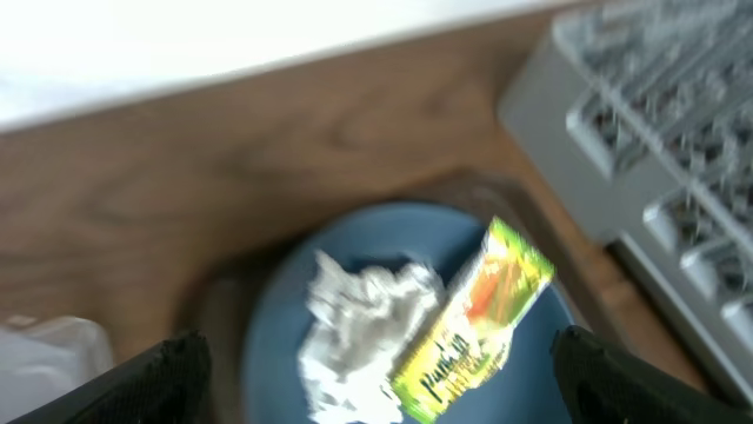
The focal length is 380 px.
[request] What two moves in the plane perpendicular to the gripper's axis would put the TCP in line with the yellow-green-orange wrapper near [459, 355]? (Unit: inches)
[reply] 2.0 inches right; 4.6 inches down
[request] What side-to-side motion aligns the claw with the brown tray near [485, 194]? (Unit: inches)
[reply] 3.8 inches right
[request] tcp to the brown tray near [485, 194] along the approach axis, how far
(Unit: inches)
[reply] 9.8 inches
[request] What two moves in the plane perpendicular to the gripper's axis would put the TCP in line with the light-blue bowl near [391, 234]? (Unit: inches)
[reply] 0.4 inches right; 2.5 inches down
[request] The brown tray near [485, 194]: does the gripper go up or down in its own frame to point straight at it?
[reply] down
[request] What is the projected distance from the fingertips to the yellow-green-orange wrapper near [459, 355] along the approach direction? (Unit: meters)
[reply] 0.108 meters
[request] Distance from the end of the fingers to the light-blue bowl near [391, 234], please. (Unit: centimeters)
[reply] 18.0 centimeters
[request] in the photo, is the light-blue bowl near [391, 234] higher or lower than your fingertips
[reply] higher
